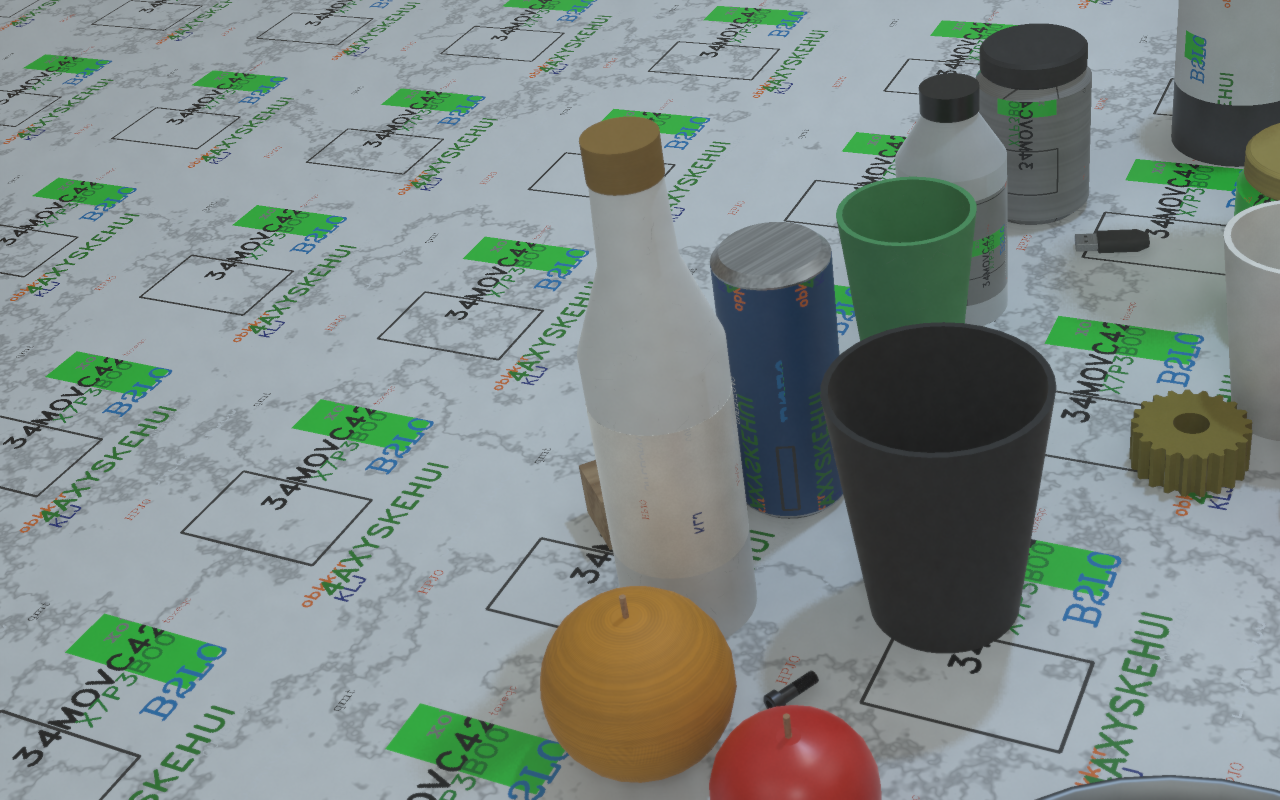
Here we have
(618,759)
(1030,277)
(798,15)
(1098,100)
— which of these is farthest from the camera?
(798,15)

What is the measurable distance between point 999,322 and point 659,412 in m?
0.31

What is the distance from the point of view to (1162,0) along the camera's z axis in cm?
119.7

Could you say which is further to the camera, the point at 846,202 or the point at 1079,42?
the point at 1079,42

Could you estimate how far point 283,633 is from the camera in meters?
0.76

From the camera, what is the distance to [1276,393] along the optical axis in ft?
2.51

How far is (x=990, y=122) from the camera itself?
0.94 meters

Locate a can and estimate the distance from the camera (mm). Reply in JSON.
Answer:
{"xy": [780, 362], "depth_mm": 727}

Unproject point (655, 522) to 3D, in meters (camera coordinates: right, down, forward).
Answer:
(0.006, 0.050, 0.683)

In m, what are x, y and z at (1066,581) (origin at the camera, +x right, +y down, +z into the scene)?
(0.185, 0.079, 0.725)

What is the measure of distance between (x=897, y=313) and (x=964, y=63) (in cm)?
40.7

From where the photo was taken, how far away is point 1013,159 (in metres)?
0.94

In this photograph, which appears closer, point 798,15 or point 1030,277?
point 1030,277

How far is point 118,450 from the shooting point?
2.965 ft

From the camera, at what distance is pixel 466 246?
1.04 m

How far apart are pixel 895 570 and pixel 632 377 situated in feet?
0.44

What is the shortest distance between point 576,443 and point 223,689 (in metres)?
0.22

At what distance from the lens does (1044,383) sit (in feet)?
2.16

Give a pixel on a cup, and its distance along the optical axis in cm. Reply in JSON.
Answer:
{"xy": [907, 268], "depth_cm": 79.1}
